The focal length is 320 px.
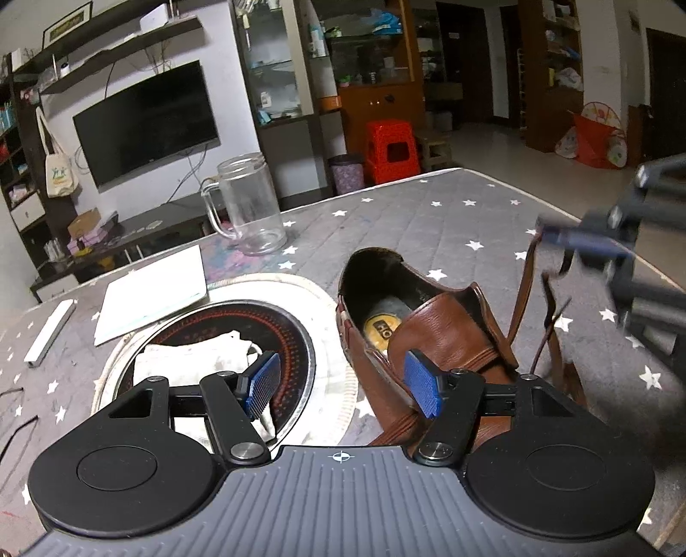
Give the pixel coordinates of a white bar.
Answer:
(49, 332)

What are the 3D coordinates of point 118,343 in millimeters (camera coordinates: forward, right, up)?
(344, -295, -83)

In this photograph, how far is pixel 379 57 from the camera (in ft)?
6.816

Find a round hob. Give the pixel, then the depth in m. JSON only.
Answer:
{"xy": [223, 318], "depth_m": 0.360}

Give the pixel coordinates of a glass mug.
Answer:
(249, 206)

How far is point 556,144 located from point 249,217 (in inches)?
146.90

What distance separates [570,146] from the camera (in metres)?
2.569

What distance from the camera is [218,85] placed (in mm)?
1766

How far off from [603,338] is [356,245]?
0.335 meters

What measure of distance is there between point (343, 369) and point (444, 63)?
16.098ft

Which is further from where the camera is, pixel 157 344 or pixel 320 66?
pixel 320 66

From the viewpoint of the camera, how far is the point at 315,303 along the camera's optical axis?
14.11 inches

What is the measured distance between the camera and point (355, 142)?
7.237 ft

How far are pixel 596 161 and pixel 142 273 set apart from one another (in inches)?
148.34

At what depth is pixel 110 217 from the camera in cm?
188.9

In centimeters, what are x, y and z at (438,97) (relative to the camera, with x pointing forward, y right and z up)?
(363.6, 130.4, 247.0)

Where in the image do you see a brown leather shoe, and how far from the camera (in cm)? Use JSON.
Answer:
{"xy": [433, 330], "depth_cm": 18.6}

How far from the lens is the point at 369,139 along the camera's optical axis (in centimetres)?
214.3

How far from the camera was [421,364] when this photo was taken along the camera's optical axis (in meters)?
0.122

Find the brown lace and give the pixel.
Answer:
[521,296]

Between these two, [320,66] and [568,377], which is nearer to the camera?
[568,377]

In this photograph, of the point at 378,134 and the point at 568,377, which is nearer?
the point at 568,377

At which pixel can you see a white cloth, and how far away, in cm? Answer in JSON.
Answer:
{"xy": [193, 360], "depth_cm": 29.2}
